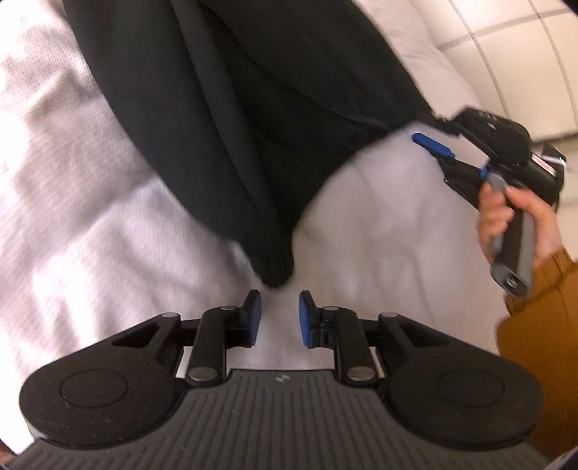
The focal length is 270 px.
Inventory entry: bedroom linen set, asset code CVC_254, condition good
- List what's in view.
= A dark piece of cloth on a white sheet, black gripper jaws at the bottom, and a hand with an orange-brown sleeve holding another black gripper.
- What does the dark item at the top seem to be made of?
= soft fabric
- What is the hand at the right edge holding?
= a black handheld gripper
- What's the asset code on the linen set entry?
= CVC_254
- Camera distance of the point at (204,345)? Answer in cm. Roughly is fine.
= 8
